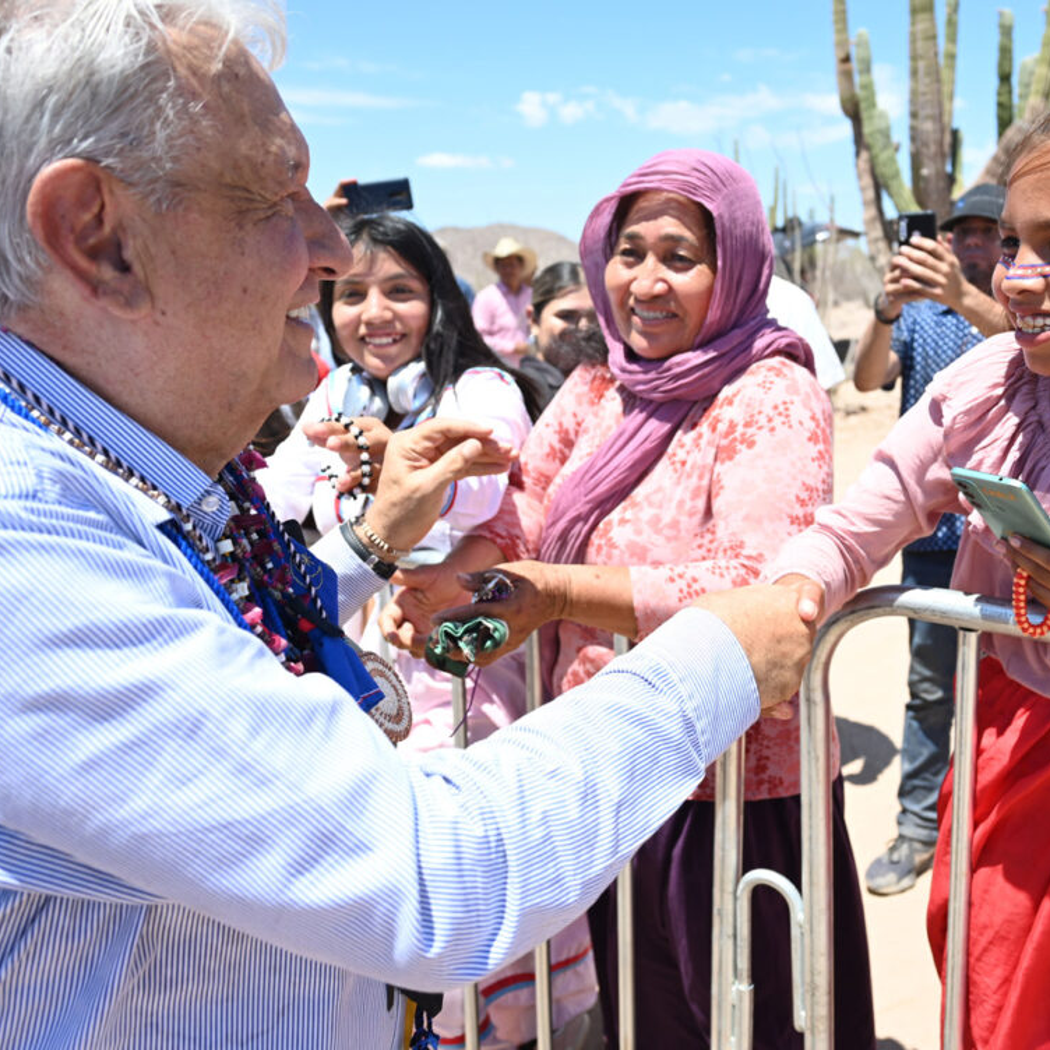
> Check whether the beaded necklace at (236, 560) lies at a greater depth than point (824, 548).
Nope.
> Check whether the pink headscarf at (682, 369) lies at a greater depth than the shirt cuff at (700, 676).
Yep.
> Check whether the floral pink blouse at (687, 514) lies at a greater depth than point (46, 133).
Yep.
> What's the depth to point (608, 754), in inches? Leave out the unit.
39.7
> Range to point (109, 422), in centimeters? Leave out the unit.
98.5
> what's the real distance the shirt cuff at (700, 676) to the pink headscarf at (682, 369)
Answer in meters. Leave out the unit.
0.645
